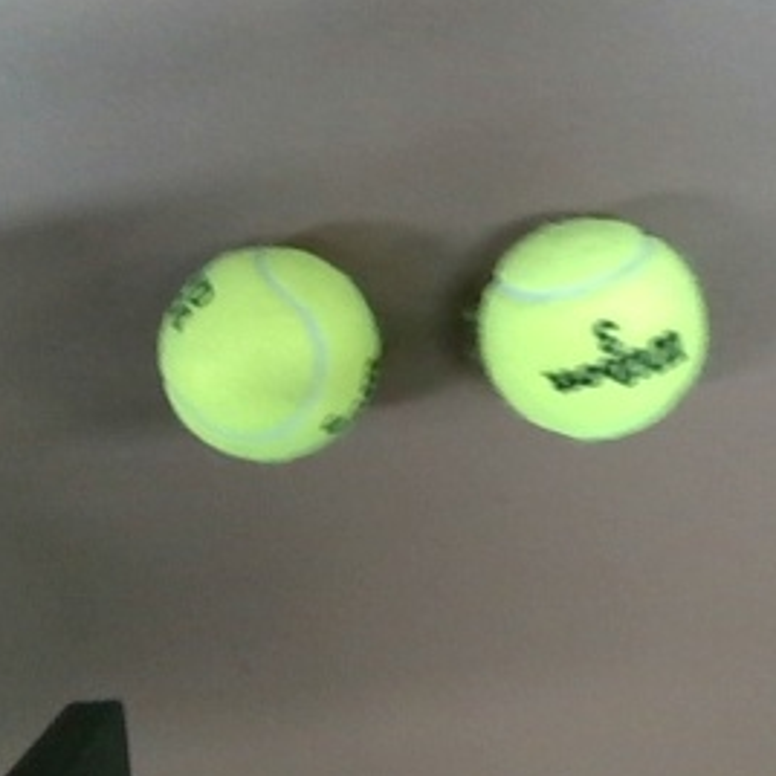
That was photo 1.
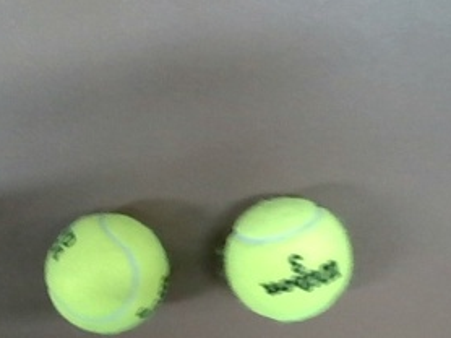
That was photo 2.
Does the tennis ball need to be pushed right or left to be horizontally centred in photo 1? right
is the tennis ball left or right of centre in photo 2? left
